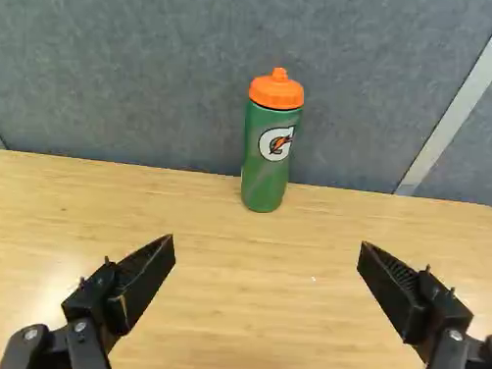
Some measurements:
Operator: Determine the physical width of the green bottle. Use inches.
Robot: roughly 2.4 in
